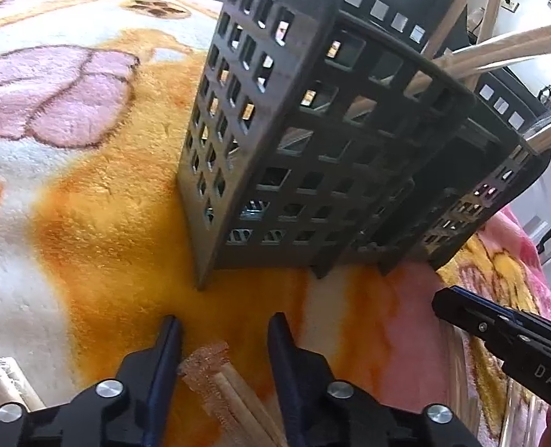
Operator: please estimate depth for pixel (391, 45)
A) 2.9 cm
B) 4.5 cm
C) 7.0 cm
D) 1.8 cm
Robot: C
Operator: how far is pixel (481, 266) from pixel (306, 247) in real life
A) 20.3 cm
B) 12.1 cm
Robot: A
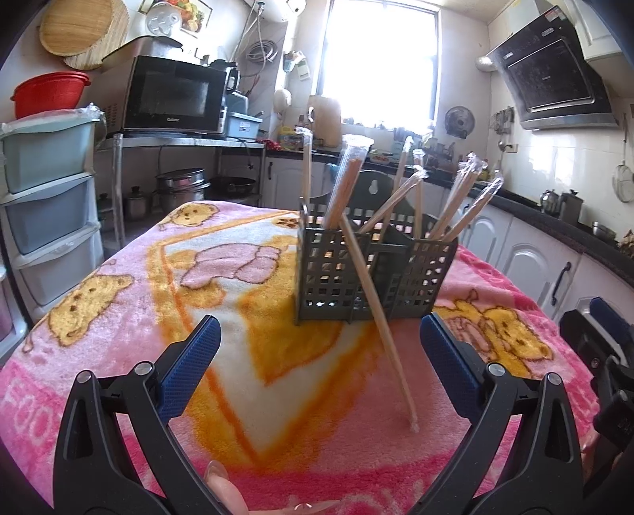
Operator: please estimate depth for pixel (410, 369)
A) 20.5 cm
B) 33.8 cm
Robot: A
Operator: how far is pixel (410, 369) from pixel (391, 113) in real life
A) 118.6 cm
B) 222.3 cm
C) 63.3 cm
Robot: B
